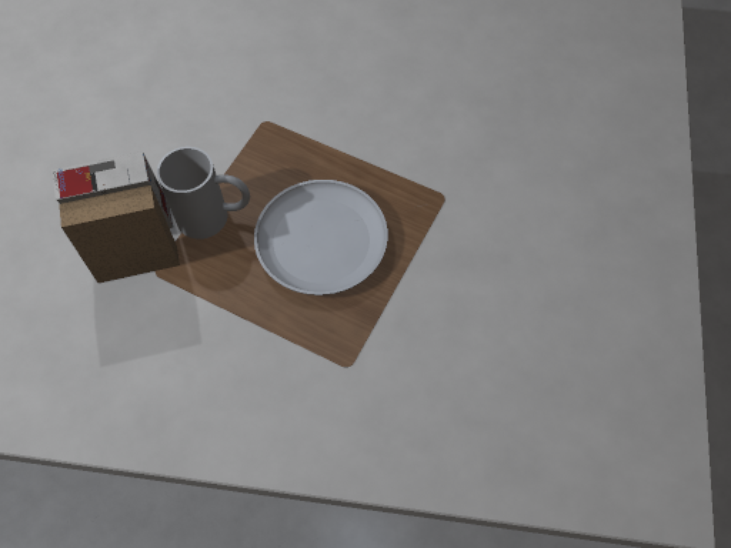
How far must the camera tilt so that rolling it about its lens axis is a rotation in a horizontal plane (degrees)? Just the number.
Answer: 28
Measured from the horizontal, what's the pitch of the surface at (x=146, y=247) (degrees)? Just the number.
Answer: 90
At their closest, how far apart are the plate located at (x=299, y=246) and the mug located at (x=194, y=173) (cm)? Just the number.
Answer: 2
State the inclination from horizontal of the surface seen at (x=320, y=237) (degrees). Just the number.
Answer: 0
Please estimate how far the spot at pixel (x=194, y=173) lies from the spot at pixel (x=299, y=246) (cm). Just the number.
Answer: 16
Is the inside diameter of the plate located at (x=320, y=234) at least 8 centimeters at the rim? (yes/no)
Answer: yes
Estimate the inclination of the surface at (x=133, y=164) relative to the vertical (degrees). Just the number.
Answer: 79
